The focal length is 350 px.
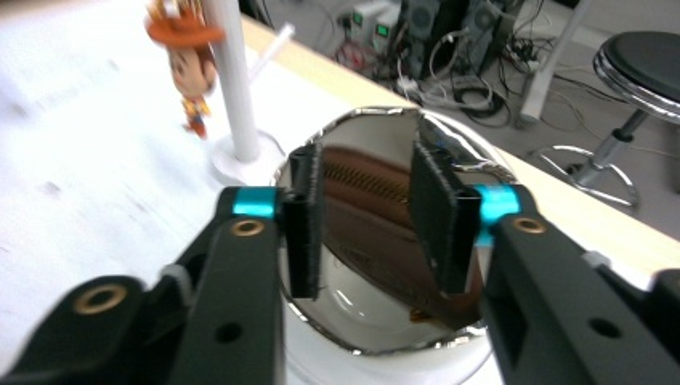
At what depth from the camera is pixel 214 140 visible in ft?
1.048

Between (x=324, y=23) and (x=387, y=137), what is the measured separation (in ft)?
6.555

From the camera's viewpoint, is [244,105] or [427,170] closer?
[427,170]

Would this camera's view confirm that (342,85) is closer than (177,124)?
No

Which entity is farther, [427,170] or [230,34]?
[230,34]

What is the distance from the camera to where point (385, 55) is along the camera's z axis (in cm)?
161.6

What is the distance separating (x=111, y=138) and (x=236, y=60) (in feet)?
0.560

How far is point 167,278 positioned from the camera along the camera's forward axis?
0.226ft

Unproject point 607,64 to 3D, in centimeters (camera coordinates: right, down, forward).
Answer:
(57.1, -27.2, 73.9)

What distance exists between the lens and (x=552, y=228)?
0.237 feet

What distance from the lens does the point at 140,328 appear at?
0.181ft

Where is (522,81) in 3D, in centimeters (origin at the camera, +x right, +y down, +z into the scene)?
(86.7, -52.8, 164.8)

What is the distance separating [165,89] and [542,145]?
1.399m

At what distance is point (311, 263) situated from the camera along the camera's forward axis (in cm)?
8.7

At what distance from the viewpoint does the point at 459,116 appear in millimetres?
1461

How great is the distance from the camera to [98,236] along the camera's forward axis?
0.250 meters

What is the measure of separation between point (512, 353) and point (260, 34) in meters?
0.479
